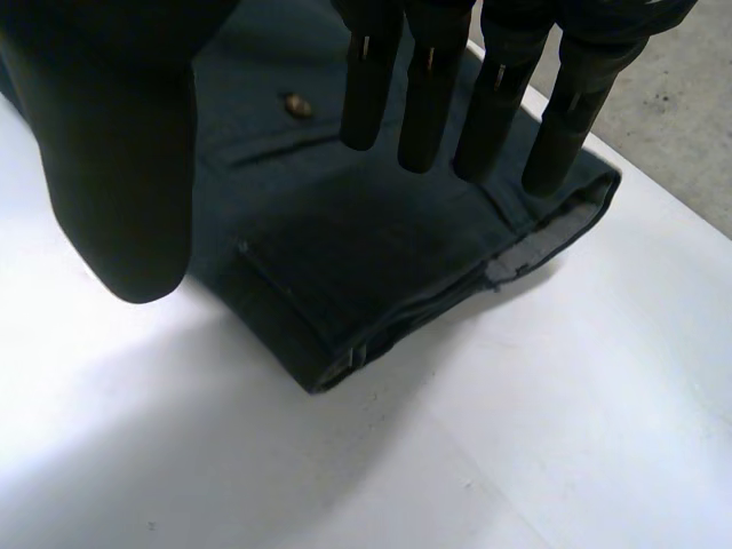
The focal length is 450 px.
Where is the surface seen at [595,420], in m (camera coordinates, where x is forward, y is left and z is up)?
(0.219, -0.114, -0.073)

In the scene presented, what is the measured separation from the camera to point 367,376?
0.598 ft

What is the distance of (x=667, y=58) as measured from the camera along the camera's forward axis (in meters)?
0.52

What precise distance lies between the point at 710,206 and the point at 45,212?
2.166ft

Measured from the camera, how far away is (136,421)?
0.463ft

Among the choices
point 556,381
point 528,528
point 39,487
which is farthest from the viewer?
point 556,381

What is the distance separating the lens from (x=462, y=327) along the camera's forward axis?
0.22 meters

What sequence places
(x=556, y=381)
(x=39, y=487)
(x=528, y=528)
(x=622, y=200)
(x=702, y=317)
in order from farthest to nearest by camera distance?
(x=622, y=200) → (x=702, y=317) → (x=556, y=381) → (x=528, y=528) → (x=39, y=487)

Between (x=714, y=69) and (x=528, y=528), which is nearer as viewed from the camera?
(x=528, y=528)

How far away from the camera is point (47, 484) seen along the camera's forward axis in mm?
124

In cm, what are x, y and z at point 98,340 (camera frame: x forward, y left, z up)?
(15.2, 8.9, -2.4)

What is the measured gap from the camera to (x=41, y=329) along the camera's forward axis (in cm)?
14.8

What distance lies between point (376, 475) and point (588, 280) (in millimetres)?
222

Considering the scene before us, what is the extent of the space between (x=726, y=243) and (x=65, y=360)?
645 millimetres

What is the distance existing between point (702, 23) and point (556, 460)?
1.801ft

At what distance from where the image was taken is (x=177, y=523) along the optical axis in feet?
0.42

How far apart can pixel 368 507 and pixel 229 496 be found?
1.79 inches

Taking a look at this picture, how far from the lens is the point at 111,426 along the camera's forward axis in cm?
13.8

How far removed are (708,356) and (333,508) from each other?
301 millimetres

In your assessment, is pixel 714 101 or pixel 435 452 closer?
pixel 435 452

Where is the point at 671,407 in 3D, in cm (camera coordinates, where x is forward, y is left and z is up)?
(25.2, -17.5, -7.8)

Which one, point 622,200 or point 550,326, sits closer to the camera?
point 550,326

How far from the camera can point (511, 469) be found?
180 mm
